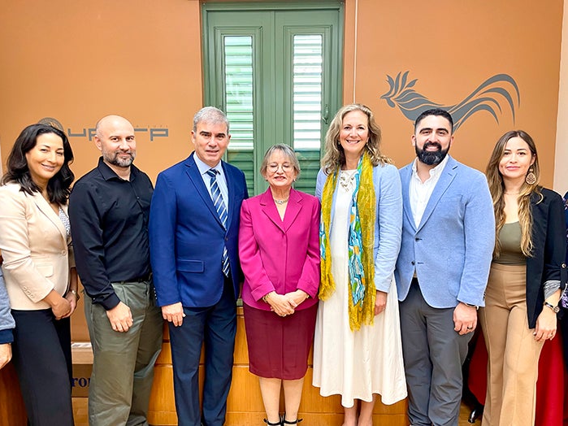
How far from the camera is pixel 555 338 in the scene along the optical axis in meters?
2.17

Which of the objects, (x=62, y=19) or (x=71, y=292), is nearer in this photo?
(x=71, y=292)

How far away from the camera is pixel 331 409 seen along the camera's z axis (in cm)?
229

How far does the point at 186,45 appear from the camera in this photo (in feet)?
10.9

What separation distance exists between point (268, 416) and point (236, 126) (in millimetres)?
2468

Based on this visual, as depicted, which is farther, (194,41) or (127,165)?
(194,41)

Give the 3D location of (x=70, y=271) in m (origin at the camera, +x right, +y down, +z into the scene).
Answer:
(-1.14, 0.31, 2.02)

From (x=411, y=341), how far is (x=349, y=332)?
37cm

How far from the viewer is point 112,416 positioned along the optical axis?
1.94 m

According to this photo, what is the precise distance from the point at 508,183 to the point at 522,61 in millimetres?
1829

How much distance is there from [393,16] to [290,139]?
1358mm

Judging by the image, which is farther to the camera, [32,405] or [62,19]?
[62,19]

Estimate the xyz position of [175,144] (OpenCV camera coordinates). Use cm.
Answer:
(-98, -62, 344)

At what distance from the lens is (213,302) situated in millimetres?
1971

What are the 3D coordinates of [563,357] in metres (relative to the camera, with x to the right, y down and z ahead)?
(1.60, 0.83, 2.18)

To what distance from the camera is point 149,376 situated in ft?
7.10

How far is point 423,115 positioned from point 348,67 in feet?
5.01

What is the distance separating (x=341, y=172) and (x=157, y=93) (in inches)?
84.4

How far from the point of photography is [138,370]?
214 cm

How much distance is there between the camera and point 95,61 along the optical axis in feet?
11.1

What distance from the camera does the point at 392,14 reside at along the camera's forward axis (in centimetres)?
323
